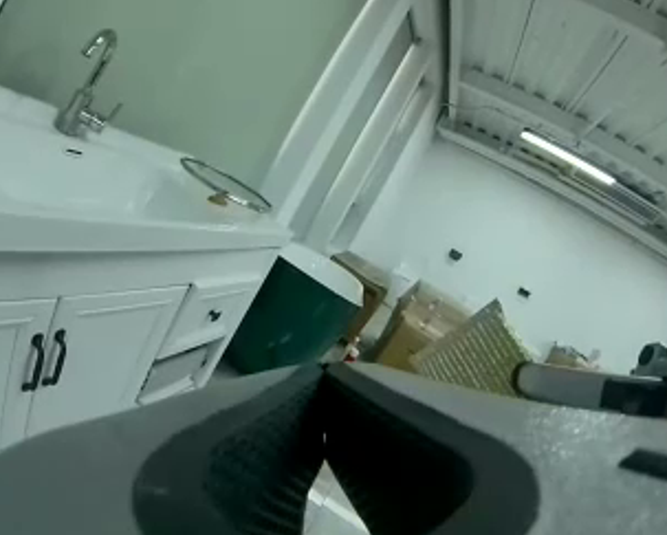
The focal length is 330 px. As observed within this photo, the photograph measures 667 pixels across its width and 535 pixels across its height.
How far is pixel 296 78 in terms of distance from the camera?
5.157 feet

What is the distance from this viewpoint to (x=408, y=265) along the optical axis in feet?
15.568

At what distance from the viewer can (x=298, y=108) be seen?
1776mm

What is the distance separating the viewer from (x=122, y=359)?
62.2 cm

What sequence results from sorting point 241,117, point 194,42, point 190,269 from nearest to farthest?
point 190,269 → point 194,42 → point 241,117

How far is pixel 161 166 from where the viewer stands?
3.143 ft

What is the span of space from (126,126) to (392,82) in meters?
2.437

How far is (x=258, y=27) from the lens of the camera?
3.743ft

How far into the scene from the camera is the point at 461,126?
4160mm

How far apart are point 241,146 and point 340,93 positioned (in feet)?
2.315

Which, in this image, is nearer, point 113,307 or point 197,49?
point 113,307

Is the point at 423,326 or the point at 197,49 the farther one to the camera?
the point at 423,326

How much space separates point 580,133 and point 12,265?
4.041m

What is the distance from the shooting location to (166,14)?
2.583 ft

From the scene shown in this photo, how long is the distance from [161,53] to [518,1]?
8.200 feet

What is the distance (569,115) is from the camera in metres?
2.804

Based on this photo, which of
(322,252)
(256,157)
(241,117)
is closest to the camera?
(241,117)

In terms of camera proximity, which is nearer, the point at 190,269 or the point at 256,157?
the point at 190,269

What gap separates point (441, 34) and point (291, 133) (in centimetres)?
182.9

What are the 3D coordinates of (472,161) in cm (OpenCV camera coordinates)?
(198.0, -143.8, 436.3)

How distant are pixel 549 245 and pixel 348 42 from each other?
158.21 inches

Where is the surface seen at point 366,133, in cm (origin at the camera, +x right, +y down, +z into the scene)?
(30.5, -118.4, 278.3)

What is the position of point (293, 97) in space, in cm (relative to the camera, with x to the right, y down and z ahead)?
(-21.6, -93.4, 167.0)
